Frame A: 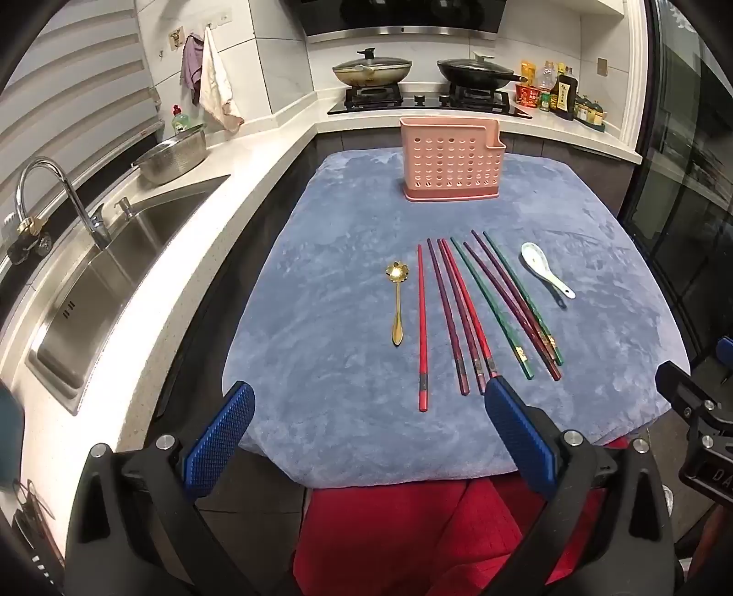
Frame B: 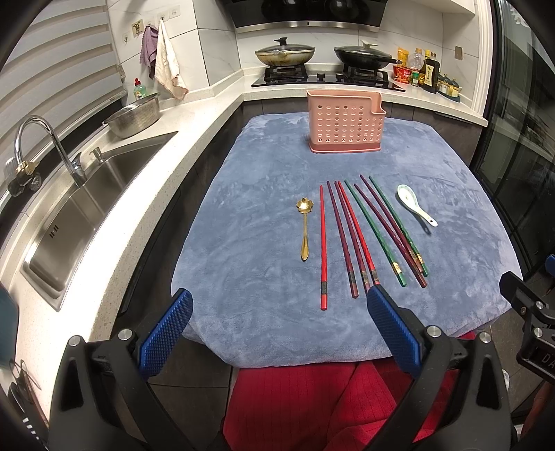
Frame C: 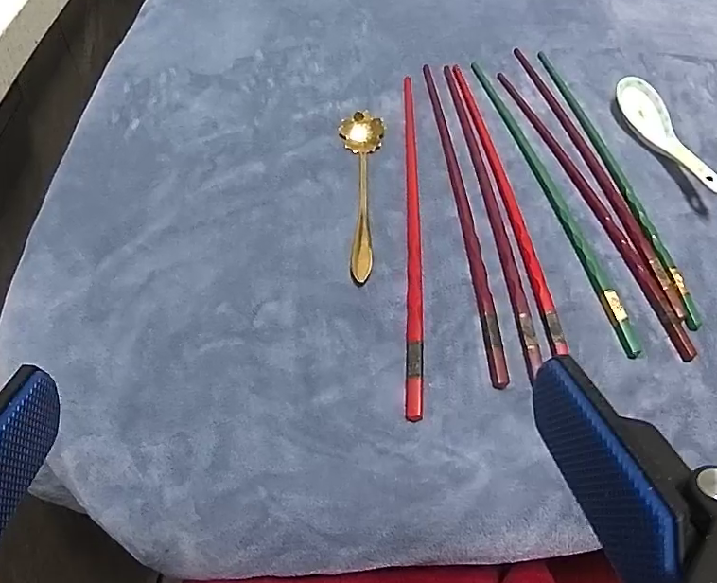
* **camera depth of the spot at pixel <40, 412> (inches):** 4.0
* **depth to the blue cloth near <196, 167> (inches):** 13.8
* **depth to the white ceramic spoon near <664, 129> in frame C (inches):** 14.0
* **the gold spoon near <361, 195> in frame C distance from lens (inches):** 13.4
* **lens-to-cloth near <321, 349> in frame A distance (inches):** 12.4
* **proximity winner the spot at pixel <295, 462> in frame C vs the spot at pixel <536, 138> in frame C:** spot at pixel <295, 462> in frame C
